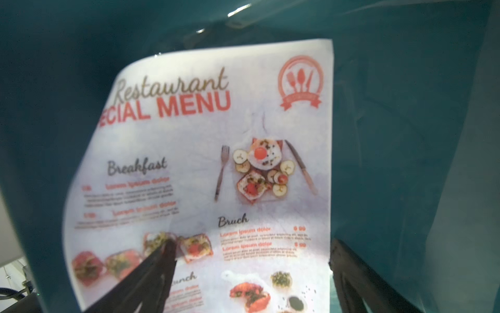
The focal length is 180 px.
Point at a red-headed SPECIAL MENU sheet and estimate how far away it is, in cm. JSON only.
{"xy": [205, 166], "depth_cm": 9.0}
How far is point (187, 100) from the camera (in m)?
0.081
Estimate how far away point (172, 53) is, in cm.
7.7
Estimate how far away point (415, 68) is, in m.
0.072
